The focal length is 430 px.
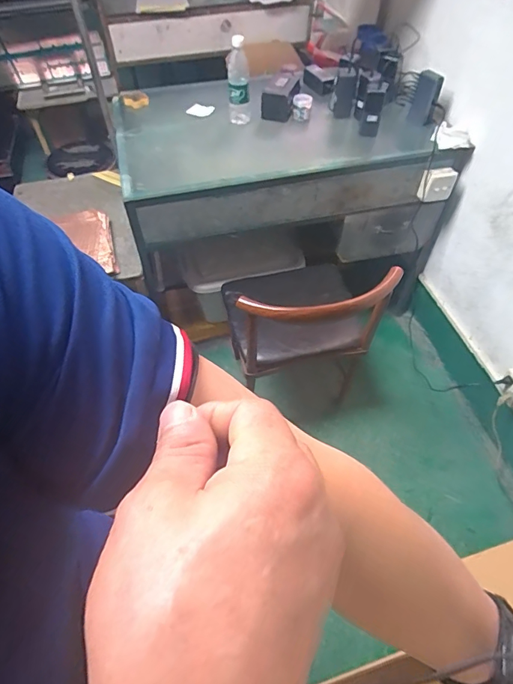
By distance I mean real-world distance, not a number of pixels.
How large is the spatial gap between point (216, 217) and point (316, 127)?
0.42 meters

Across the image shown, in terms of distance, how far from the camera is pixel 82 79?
72.32 inches

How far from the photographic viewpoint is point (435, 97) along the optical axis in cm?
120.4

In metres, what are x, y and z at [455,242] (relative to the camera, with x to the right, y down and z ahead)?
(0.639, -0.320, 1.380)

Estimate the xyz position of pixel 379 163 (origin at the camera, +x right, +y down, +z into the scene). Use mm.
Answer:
(345, -499, 1202)

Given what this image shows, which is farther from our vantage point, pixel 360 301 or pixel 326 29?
pixel 326 29

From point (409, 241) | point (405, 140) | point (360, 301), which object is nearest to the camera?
point (360, 301)

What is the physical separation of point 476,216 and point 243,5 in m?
1.38

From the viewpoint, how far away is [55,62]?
1.79 metres

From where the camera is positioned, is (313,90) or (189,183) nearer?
(189,183)

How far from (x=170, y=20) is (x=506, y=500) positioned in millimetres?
2128

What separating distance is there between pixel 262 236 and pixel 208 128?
16.05 inches

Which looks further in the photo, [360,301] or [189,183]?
[189,183]

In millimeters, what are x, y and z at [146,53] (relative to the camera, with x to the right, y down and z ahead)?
(-455, -1188, 1767)

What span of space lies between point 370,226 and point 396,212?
0.09 meters

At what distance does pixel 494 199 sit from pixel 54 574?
1.33m

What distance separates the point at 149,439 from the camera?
19.0 cm

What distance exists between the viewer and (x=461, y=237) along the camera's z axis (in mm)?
1349

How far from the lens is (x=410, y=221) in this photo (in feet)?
4.46

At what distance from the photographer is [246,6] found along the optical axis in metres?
1.83

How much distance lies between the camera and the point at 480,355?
53.88 inches

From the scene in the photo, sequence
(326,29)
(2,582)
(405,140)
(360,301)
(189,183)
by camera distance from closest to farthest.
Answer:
1. (2,582)
2. (360,301)
3. (189,183)
4. (405,140)
5. (326,29)

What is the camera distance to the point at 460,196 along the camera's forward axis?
1.33m
